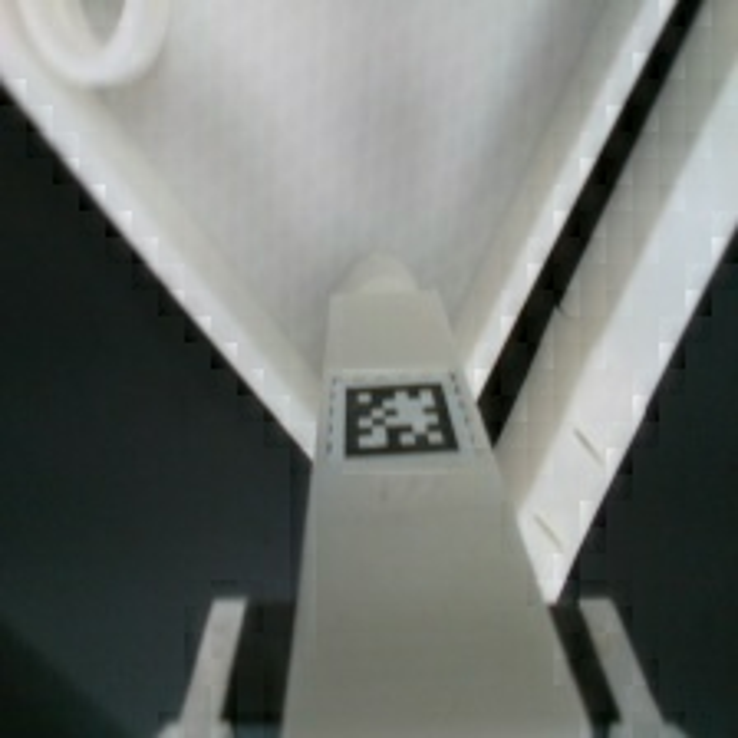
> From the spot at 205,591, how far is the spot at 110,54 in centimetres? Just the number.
10.7
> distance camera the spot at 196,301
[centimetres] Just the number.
14.5
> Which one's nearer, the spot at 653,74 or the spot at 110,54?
spot at 110,54
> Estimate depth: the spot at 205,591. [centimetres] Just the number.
19.2
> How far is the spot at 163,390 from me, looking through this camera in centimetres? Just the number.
17.9
